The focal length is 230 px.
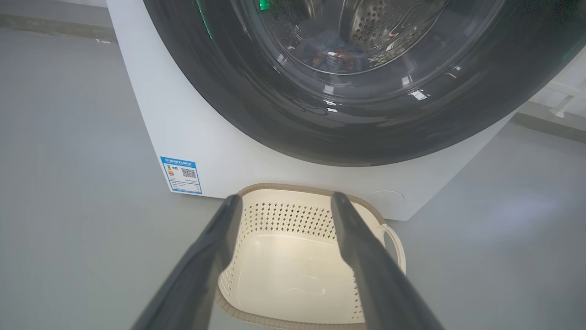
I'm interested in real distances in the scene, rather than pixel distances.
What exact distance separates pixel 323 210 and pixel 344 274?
138mm

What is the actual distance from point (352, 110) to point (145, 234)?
0.438m

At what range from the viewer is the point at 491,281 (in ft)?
1.564

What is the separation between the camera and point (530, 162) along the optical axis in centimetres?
89.6

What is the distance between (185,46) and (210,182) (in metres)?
0.273

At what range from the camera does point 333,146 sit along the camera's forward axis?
0.321 meters

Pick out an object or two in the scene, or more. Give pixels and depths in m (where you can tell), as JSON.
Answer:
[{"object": "drum", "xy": [388, 18], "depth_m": 0.270}, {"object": "glass", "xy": [293, 27]}, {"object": "washing machine door", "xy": [330, 128], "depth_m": 0.309}, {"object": "clothes", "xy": [332, 54]}]

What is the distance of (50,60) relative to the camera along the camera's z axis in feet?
2.332

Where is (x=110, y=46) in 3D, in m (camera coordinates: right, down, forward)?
(-0.709, -0.441, 0.830)

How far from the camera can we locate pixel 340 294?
0.416m

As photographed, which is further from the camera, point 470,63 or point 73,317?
point 73,317

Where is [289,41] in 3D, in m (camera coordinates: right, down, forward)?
(-0.005, -0.152, 0.283)

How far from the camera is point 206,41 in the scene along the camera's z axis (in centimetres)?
24.1

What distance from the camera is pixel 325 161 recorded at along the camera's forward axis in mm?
343

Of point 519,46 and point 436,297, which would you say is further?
point 436,297

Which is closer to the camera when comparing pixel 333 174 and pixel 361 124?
pixel 361 124

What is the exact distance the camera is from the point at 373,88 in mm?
305

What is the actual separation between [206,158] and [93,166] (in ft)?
1.062
